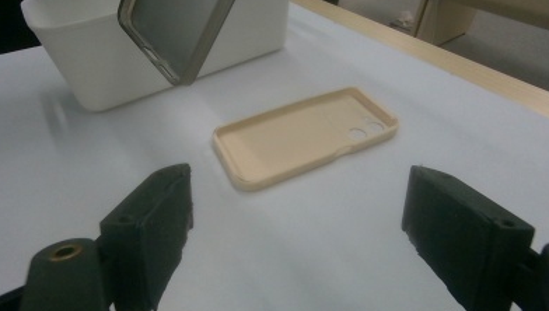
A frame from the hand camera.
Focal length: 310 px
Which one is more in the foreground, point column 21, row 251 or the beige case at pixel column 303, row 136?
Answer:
Point column 21, row 251.
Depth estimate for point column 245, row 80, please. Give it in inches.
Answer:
14.4 in.
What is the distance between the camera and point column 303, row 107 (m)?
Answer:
0.323 m.
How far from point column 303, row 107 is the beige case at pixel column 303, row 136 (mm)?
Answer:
45 mm.
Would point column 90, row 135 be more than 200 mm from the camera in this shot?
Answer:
Yes.
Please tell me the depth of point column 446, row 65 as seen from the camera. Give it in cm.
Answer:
43.0 cm.
